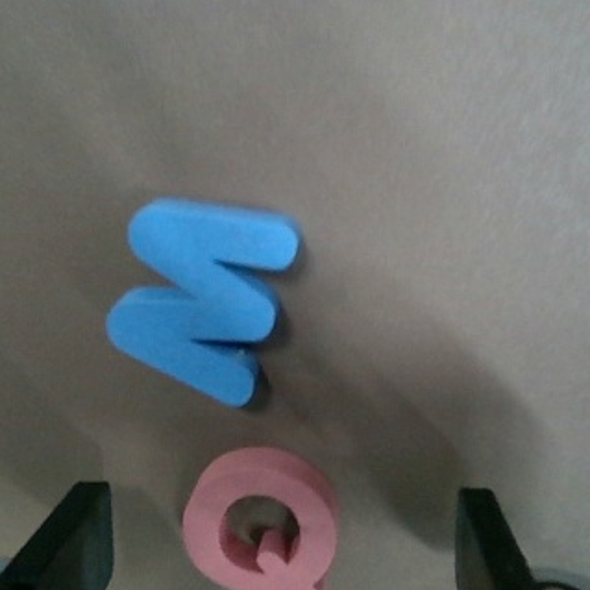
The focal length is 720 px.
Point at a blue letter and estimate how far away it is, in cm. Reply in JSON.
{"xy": [189, 330], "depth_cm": 13.7}
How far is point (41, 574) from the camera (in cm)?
11.9
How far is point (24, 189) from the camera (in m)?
0.14
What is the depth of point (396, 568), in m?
0.16
